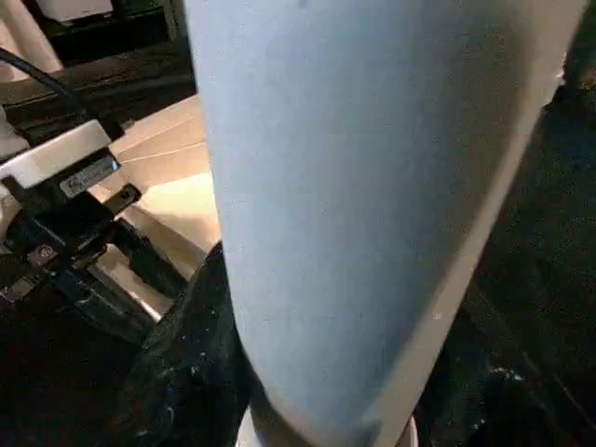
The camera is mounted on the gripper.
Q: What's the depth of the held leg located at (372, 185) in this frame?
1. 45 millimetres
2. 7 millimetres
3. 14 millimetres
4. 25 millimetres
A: 1
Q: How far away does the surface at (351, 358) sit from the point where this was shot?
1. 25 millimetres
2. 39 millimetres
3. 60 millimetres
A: 3
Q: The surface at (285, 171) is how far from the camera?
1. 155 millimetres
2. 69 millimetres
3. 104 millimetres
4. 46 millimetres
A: 4
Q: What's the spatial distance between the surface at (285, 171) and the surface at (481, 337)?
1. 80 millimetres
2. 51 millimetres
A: 2
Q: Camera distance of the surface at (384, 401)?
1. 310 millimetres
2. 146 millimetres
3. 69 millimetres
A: 3
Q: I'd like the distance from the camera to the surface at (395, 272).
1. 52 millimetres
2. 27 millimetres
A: 1
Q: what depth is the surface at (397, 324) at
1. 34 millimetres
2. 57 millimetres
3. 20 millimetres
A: 2
